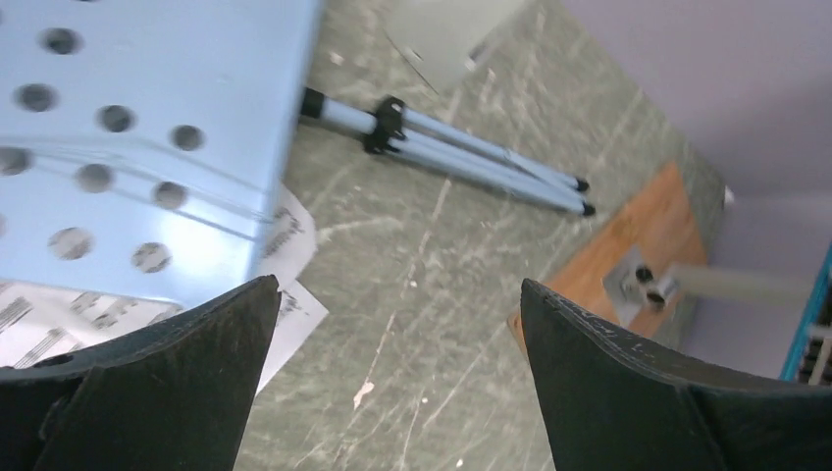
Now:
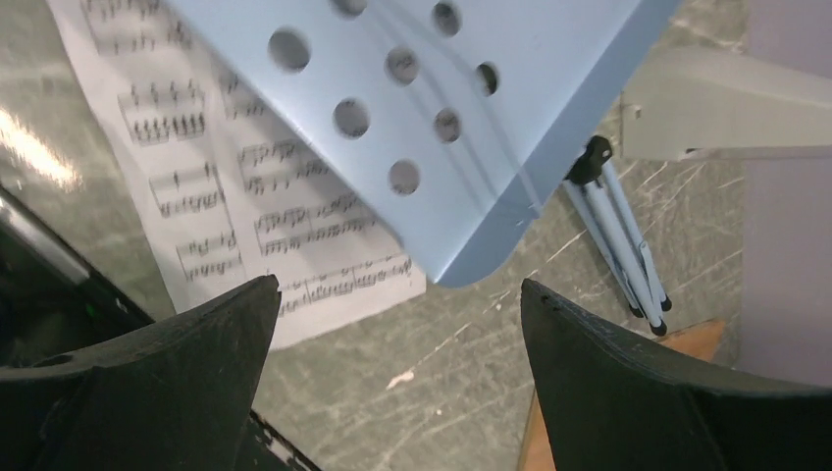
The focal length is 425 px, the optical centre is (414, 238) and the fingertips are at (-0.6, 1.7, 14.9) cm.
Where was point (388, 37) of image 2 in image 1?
[66, 164]
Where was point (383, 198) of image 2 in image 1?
[138, 285]
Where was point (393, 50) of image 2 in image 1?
[79, 170]
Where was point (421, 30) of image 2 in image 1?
[94, 141]
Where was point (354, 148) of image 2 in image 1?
[86, 263]
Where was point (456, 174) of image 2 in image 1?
[204, 225]
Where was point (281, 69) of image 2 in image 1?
out of view
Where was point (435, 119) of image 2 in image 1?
[152, 197]
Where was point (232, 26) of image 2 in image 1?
out of view
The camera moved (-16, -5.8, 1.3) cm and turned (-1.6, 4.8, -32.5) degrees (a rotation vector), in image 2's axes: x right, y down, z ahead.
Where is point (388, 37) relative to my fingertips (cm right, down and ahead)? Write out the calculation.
Same point in image 1: (66, 164)
Lens distortion: small
With the camera's turn undone = (66, 164) rotated by (1.6, -4.8, 32.5) degrees = (108, -54)
Disparity in x = 108 - 388 = -280 px
Pixels from centre = 108 - 414 = -306 px
Depth = (focal length * move right - pixels from centre * move ahead) / disparity = (425 * (-16) - (-306) * 1.3) / (-280) = (-6800 - (-397.8)) / (-280) = -6402.2 / (-280) = 22.9 cm
Right of the camera = (x - centre x) * depth / focal length = (388 - 414) * 22.9 / 425 = -1.4 cm
Down from the camera = (y - centre y) * depth / focal length = (37 - 238) * 22.9 / 425 = -10.8 cm
Offset = (right, down, depth) - fingertips = (-1.4, -10.8, 22.9) - (-0.6, 1.7, 14.9) = (-0.8, -12.5, 8.0) cm
Between the fingers? no
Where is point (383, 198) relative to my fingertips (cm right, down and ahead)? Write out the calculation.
Same point in image 1: (138, 285)
Lens distortion: small
With the camera's turn undone = (138, 285) rotated by (1.6, -4.8, 32.5) degrees = (108, 101)
Disparity in x = 108 - 383 = -275 px
Pixels from centre = 108 - 414 = -306 px
Depth = (focal length * move right - pixels from centre * move ahead) / disparity = (425 * (-16) - (-306) * 1.3) / (-275) = (-6800 - (-397.8)) / (-275) = -6402.2 / (-275) = 23.3 cm
Right of the camera = (x - centre x) * depth / focal length = (383 - 414) * 23.3 / 425 = -1.7 cm
Down from the camera = (y - centre y) * depth / focal length = (198 - 238) * 23.3 / 425 = -2.2 cm
Offset = (right, down, depth) - fingertips = (-1.7, -2.2, 23.3) - (-0.6, 1.7, 14.9) = (-1.1, -3.9, 8.4) cm
Between the fingers? no
